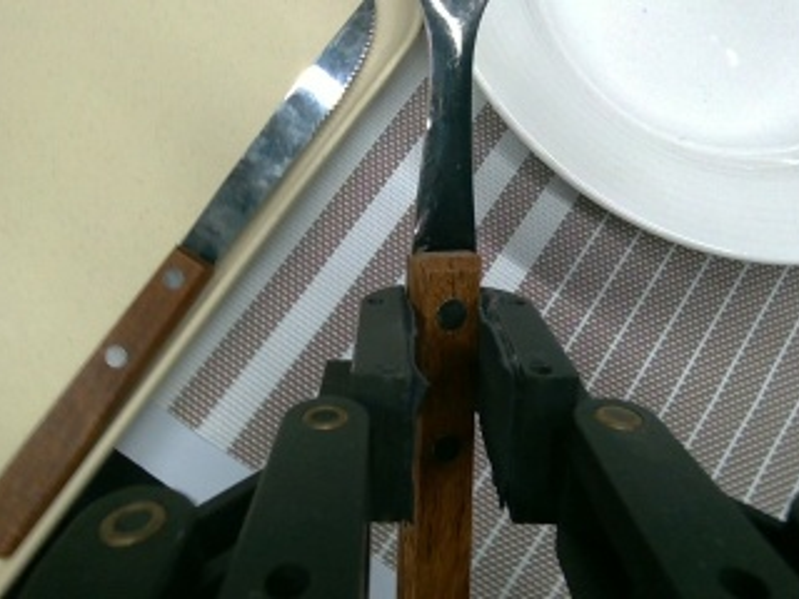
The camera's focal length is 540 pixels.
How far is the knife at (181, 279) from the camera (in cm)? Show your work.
Physical size: about 1.4 cm
Edges: (162, 265), (200, 293)
Apparent size = sqrt((200 - 162)^2 + (293 - 265)^2) = 47 px
Depth = focal length * physical size / apparent size = 540 * 1.4 / 47 = 16.1 cm
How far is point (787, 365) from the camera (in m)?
0.184
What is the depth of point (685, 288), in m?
0.185
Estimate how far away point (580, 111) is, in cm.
16.1
